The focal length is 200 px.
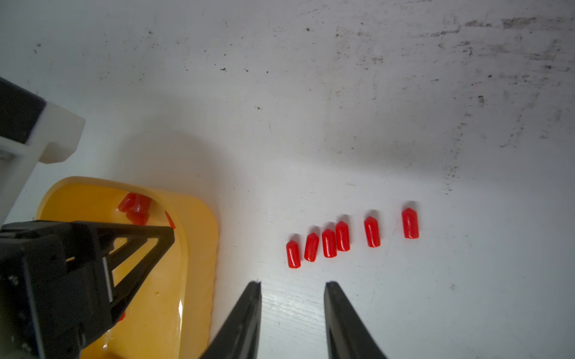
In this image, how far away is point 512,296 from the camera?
16.5cm

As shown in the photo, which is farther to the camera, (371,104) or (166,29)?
(166,29)

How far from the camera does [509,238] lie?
0.17 m

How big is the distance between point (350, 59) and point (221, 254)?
224 millimetres

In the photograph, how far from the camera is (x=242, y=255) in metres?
0.21

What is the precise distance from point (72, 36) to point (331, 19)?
0.33 meters

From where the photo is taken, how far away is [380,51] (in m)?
0.19

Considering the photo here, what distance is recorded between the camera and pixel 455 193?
174 mm

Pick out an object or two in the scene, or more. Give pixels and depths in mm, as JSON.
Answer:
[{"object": "bench", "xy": [311, 124], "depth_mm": 199}]

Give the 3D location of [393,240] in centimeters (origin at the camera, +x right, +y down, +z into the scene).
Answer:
(9.6, 5.2, 18.3)

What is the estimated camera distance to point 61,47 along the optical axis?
10.38 inches

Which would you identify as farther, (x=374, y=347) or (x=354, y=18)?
(x=354, y=18)

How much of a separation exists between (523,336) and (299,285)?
18.5cm

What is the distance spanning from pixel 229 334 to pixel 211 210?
6.48 inches

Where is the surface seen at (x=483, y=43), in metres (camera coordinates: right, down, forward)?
(0.166, -0.107, 0.171)

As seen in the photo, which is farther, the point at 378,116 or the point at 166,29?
the point at 166,29

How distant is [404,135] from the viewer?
0.598 ft

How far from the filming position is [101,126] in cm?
24.9
